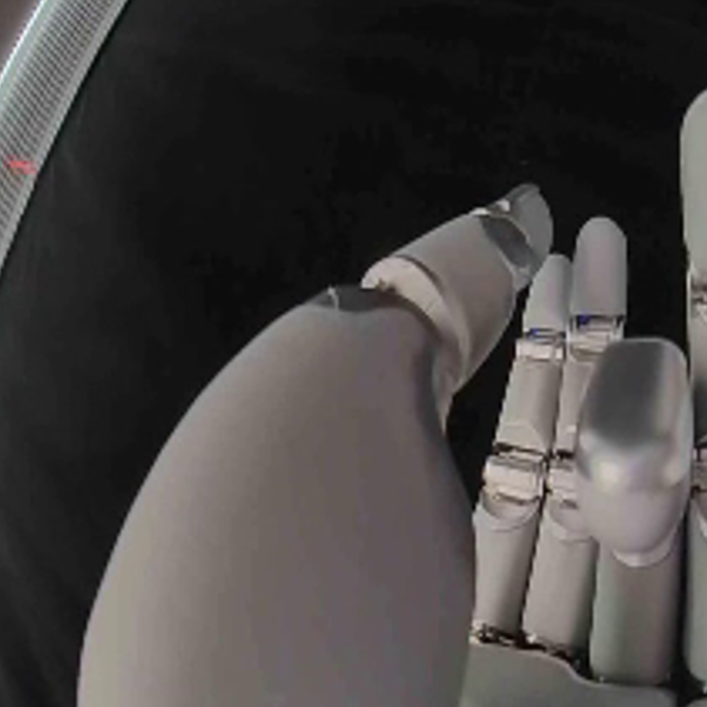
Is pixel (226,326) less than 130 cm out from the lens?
yep
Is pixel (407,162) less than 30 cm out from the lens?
nope
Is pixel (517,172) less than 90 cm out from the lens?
yep
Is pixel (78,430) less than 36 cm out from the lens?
nope
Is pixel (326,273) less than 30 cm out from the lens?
nope
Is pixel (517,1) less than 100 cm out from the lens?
yep
